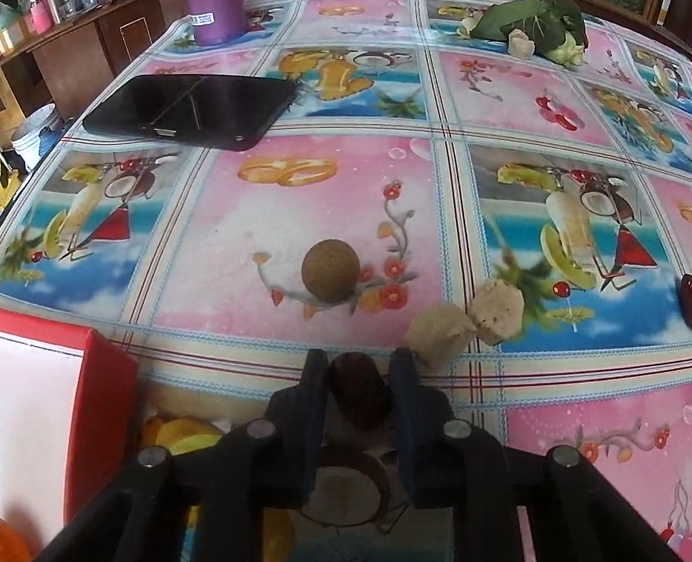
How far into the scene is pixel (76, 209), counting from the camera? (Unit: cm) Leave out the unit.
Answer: 18.3
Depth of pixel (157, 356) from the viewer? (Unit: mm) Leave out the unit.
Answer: 133
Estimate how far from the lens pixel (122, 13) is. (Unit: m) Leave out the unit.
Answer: 0.816
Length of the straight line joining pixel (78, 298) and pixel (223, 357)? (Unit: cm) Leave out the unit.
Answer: 9.3
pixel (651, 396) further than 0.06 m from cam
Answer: Yes.
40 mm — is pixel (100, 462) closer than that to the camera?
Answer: No.
